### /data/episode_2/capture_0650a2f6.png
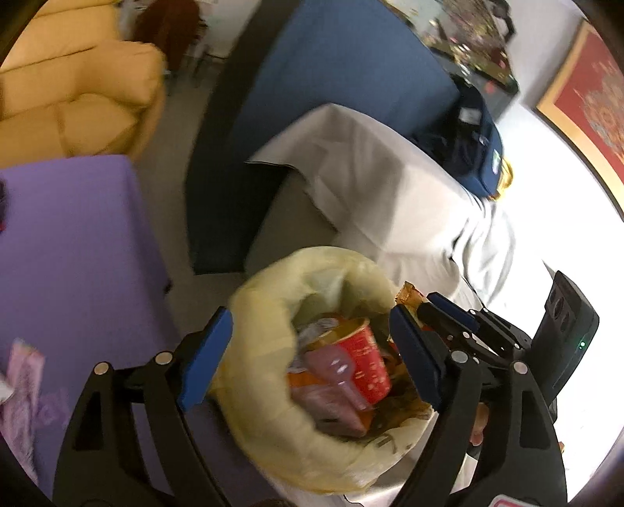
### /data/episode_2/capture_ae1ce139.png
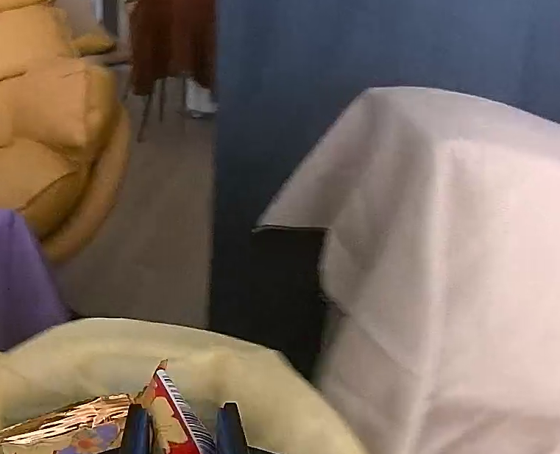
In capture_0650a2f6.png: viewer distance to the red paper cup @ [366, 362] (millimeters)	202
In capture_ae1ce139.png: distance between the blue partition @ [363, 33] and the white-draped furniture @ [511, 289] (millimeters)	315
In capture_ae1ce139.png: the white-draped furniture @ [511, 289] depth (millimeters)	275
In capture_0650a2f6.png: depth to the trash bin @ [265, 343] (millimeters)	162
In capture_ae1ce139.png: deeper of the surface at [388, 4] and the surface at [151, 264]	surface at [151, 264]
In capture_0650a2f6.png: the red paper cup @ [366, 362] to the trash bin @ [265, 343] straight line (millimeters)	102
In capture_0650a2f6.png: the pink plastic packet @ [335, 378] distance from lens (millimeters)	197
